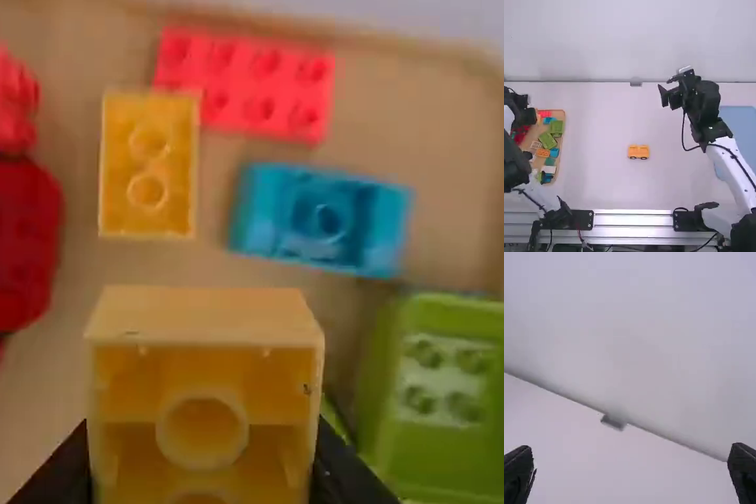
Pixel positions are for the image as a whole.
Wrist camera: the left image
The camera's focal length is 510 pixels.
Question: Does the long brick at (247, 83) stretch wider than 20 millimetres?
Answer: yes

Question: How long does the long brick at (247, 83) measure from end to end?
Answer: roughly 65 millimetres

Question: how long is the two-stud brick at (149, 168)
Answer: roughly 49 millimetres

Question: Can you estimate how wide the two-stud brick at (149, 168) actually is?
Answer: roughly 32 millimetres

